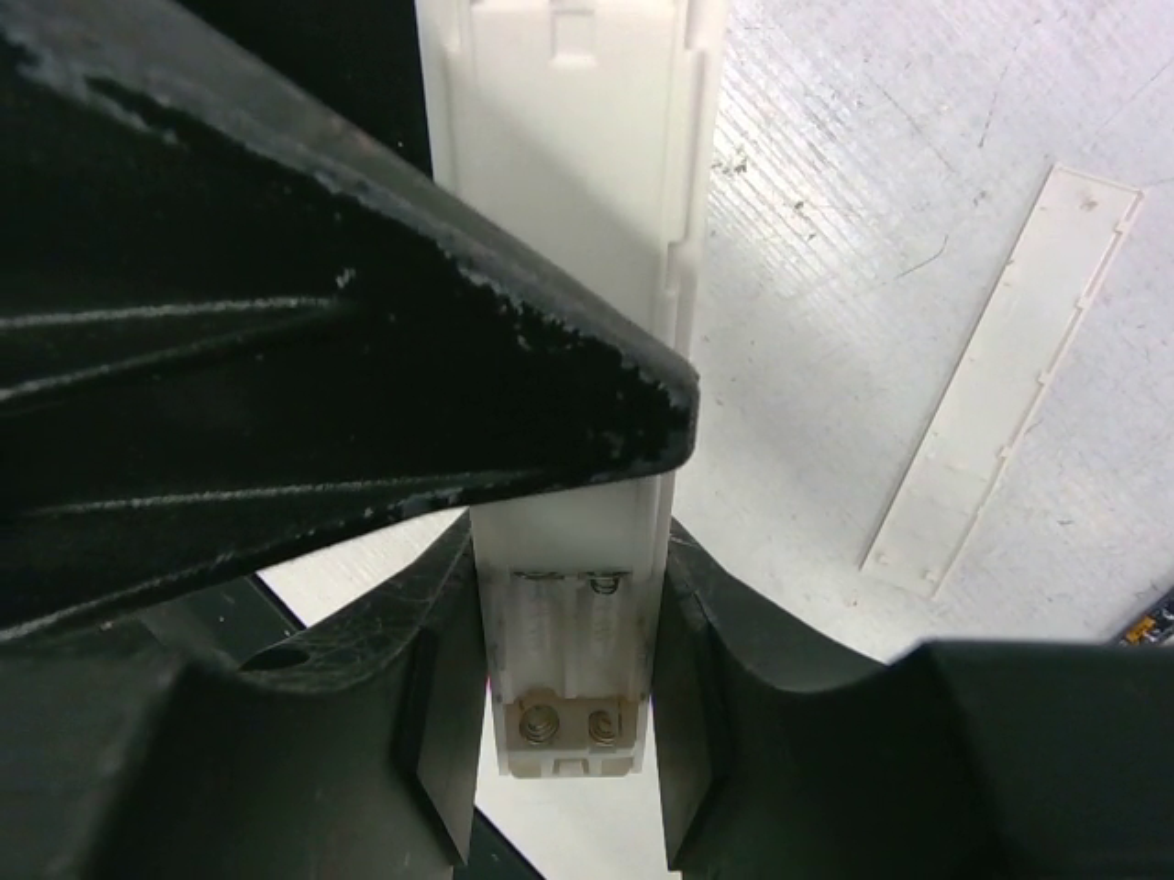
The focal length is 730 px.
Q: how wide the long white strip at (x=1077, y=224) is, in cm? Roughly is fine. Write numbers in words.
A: three centimetres
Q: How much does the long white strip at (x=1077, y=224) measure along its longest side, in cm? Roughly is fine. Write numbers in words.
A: fifteen centimetres
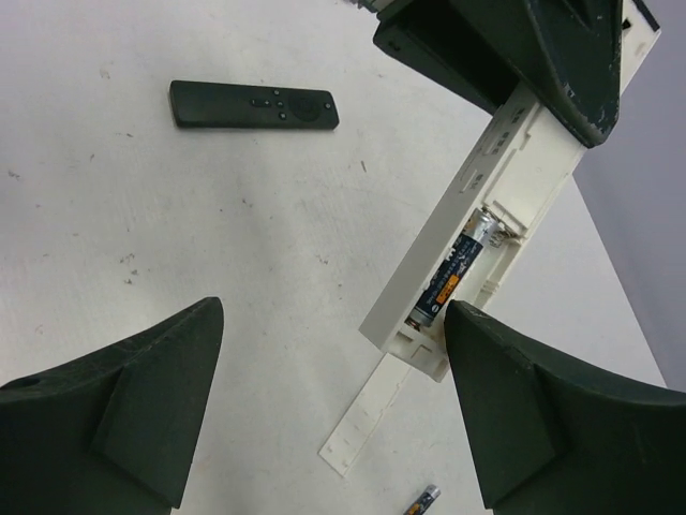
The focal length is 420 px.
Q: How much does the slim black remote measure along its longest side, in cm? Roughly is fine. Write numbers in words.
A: fifteen centimetres
